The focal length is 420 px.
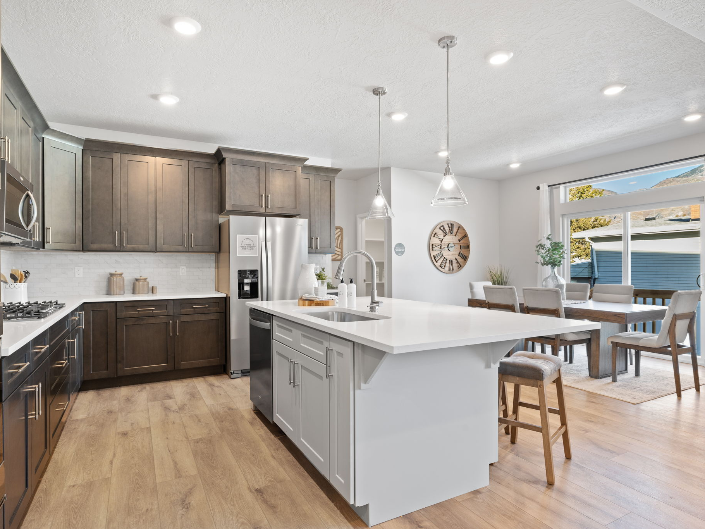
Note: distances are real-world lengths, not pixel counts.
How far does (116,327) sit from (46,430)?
1847mm

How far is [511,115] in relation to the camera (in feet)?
13.4

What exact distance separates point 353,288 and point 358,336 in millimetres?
1321

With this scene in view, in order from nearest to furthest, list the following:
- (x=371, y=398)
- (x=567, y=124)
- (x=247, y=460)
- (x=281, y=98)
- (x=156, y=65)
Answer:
(x=371, y=398), (x=247, y=460), (x=156, y=65), (x=281, y=98), (x=567, y=124)

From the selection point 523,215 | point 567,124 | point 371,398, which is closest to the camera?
point 371,398

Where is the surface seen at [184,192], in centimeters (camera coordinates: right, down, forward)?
(-180, -77, 447)

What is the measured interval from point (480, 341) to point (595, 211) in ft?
16.7

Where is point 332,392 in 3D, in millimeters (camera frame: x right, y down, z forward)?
(-96, 607, 1993)

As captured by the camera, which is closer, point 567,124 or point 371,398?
point 371,398

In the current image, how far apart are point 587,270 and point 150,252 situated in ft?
18.8

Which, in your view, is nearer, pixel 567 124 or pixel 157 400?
pixel 157 400

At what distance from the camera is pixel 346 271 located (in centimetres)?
691

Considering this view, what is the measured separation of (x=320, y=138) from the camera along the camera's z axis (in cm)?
473

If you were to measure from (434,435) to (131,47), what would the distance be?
9.64 ft

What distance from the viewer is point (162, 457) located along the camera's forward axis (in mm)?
2495

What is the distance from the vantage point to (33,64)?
9.46 ft

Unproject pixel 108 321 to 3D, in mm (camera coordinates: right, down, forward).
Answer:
(-2297, 532, 3912)

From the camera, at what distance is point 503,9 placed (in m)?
2.38

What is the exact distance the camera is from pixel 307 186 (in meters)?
5.24

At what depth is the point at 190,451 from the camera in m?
2.58

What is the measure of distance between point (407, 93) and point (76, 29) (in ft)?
7.66

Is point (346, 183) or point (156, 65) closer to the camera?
point (156, 65)

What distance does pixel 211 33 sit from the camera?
2.57 m
